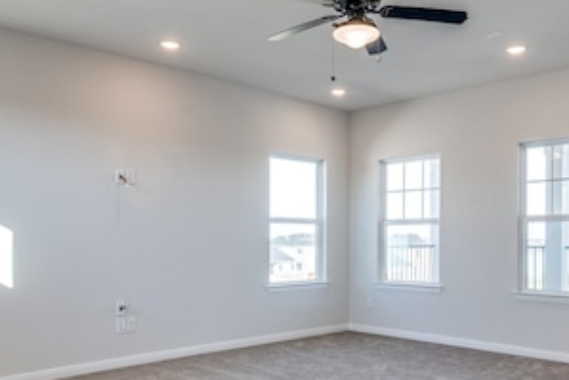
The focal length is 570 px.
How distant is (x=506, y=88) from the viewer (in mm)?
5622

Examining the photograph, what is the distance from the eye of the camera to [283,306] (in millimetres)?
6277

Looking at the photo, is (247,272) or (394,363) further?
(247,272)

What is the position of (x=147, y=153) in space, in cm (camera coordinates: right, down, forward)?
(-122, -31, 537)

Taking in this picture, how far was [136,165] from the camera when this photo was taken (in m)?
5.29

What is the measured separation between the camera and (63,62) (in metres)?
4.95

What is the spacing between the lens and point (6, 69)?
466cm

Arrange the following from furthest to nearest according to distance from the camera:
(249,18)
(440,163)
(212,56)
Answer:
(440,163) → (212,56) → (249,18)

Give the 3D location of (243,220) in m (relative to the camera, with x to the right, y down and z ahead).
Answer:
(-0.41, 0.34, 6.01)

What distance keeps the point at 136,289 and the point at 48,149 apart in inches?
54.6

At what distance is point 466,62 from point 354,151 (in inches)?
86.6

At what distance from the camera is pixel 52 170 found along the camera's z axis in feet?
15.8

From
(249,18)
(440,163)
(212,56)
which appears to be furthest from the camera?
(440,163)

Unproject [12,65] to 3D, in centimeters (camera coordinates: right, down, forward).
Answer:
(-206, -93, 469)

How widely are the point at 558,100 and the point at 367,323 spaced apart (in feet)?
10.7

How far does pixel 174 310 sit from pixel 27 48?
2513mm

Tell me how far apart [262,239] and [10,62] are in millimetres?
2811

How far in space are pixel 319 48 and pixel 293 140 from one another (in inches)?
71.0

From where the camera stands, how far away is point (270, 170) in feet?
20.8

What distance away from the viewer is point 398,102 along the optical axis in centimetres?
660

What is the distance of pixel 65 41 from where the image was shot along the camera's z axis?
194 inches

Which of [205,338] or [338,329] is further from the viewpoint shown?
[338,329]

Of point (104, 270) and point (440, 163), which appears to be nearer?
point (104, 270)
